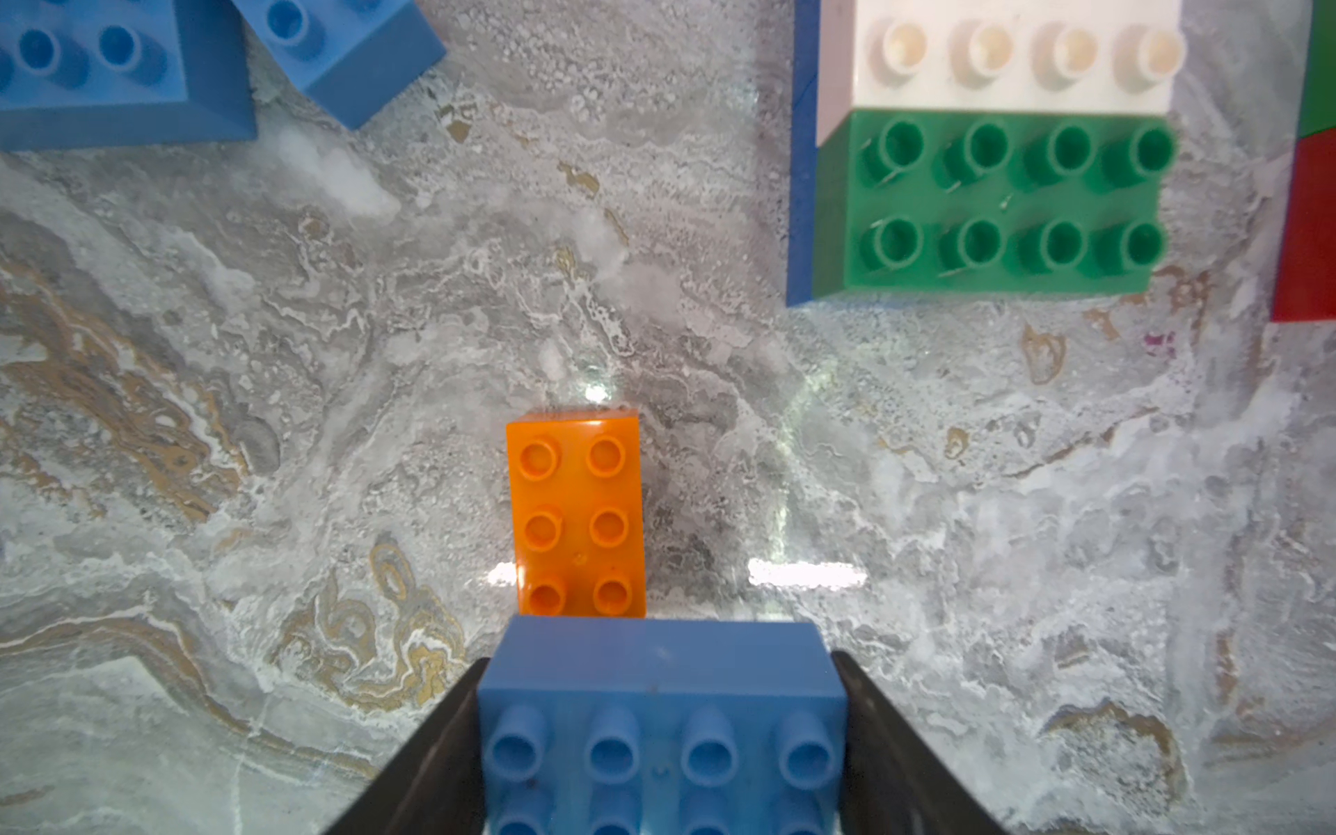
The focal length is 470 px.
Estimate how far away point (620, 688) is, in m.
0.078
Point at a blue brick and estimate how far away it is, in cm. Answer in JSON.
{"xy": [350, 50], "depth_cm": 10.2}
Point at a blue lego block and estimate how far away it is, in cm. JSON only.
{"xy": [656, 726], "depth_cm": 7.8}
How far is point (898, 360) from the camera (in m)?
0.133
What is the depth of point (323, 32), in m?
0.100
